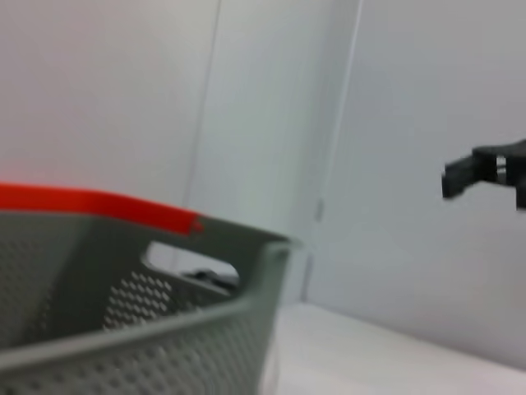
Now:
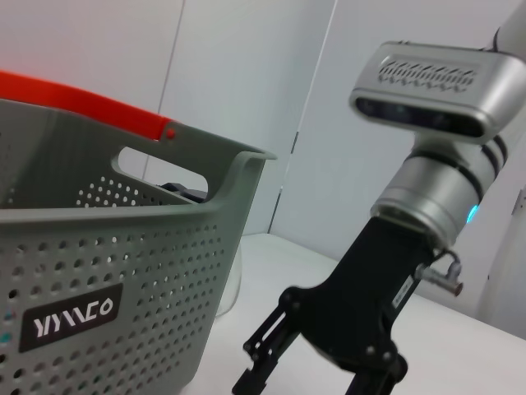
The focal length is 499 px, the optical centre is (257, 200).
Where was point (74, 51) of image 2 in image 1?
[101, 156]
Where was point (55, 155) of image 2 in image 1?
[88, 257]
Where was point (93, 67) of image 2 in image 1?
[120, 168]
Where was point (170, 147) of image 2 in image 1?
[197, 239]
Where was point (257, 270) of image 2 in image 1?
[295, 347]
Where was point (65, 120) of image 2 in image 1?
[96, 222]
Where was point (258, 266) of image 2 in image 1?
[296, 342]
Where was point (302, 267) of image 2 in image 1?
[342, 338]
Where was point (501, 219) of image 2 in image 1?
out of view
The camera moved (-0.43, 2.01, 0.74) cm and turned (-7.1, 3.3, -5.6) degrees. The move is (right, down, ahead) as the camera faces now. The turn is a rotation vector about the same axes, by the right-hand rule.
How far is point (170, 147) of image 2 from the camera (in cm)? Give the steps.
Match in image 1: (197, 239)
Lens distortion: small
With the camera's turn undone = (197, 239) rotated by (7.1, -3.3, 5.6) degrees = (167, 170)
Disparity in y = 170 − 147 = 23 px
Pixels from centre = 170 − 200 = -30 px
Depth = (focal length × move down − pixels from centre × move ahead) ÷ disparity = (499 × 2.01 − (-30) × 0.74) ÷ 23 = (1002.99 − (-22.2)) ÷ 23 = 1025.19 ÷ 23 = 44.6 cm
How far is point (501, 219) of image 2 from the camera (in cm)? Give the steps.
Match in image 1: out of view, so can't triangulate
Depth by eye ≈ 81.5 cm
